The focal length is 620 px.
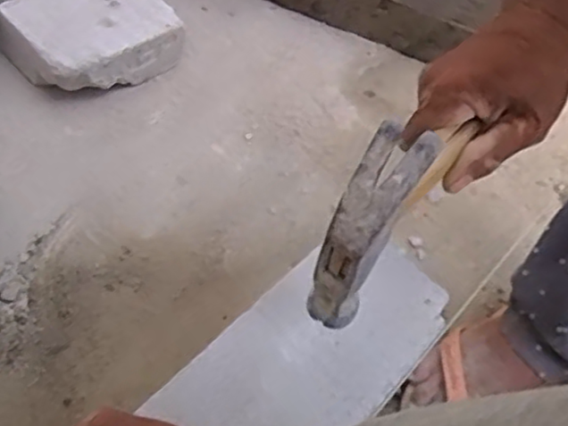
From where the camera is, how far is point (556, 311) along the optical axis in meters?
0.593

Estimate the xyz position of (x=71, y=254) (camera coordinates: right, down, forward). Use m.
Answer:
(-0.231, 0.046, 0.651)

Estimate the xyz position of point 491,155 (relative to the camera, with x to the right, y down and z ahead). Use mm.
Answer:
(125, -36, 422)

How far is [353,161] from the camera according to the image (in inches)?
33.24

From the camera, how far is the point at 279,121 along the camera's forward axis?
2.789 feet

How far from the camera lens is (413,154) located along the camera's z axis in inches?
12.71

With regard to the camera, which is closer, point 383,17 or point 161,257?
point 161,257

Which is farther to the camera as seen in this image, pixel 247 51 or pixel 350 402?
pixel 247 51

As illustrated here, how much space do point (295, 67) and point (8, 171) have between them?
0.446 m

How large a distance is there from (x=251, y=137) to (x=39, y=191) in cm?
28.3

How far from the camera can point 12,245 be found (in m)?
0.636

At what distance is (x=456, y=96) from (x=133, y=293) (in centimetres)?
38.0

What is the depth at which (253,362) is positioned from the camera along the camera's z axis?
0.410m

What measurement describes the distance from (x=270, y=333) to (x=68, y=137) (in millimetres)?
451

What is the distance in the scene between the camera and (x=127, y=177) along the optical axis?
0.730 meters

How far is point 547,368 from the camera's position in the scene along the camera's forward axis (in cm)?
62.0

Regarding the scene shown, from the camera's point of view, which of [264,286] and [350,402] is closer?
[350,402]

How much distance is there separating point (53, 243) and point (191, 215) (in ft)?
0.534

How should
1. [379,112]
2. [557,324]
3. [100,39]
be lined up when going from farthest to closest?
[379,112] > [100,39] > [557,324]

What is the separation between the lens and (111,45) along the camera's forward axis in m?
0.757

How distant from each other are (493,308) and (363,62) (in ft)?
1.346

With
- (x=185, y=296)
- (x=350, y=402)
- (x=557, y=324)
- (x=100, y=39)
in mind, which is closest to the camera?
(x=350, y=402)

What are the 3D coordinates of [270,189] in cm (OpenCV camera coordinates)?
(-1.9, -2.9, 77.6)
